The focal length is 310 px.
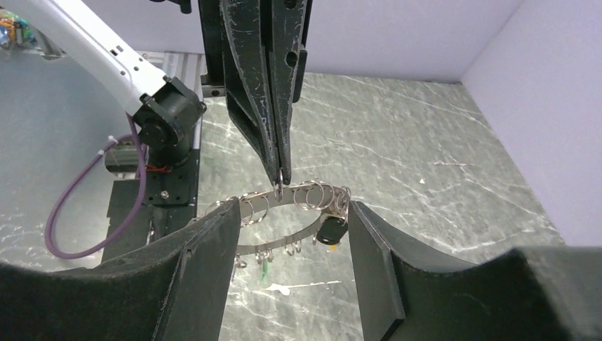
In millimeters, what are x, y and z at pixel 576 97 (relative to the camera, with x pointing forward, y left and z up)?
(609, -539, 143)

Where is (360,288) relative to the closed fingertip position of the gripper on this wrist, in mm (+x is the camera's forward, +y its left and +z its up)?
(-34, -26, -26)

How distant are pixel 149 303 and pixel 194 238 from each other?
0.033 metres

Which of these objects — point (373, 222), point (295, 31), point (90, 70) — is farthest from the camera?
point (90, 70)

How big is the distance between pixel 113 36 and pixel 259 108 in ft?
1.074

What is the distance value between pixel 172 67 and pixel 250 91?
0.576 meters

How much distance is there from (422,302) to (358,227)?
0.063 metres

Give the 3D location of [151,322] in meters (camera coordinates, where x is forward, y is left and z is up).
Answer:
(0.064, 0.032, -0.032)

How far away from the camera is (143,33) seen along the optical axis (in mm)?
658

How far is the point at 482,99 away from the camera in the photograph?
2.698 feet

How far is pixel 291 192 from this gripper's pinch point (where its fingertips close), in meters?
0.059

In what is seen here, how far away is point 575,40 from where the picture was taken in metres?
0.614

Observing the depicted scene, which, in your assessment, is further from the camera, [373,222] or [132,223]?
[132,223]

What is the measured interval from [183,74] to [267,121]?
0.558m

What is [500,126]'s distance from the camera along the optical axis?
0.766 metres

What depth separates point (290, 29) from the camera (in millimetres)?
186

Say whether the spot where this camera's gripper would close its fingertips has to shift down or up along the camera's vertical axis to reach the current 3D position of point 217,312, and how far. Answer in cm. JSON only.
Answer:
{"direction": "down", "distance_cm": 3.3}

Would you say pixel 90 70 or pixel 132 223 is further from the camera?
pixel 132 223

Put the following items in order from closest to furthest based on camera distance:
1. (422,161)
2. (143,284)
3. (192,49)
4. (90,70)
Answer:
1. (143,284)
2. (90,70)
3. (422,161)
4. (192,49)

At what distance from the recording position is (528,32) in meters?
0.706

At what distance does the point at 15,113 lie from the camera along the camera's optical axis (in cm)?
52.6

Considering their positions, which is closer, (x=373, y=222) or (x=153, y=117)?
(x=373, y=222)

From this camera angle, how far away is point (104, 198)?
0.472m

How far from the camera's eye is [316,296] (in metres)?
0.454

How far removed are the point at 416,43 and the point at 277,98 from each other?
707 mm

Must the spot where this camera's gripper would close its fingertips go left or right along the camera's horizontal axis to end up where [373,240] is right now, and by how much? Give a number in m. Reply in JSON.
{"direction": "right", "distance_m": 0.026}

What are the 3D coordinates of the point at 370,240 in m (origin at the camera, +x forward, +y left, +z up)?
(0.097, -0.020, -0.022)
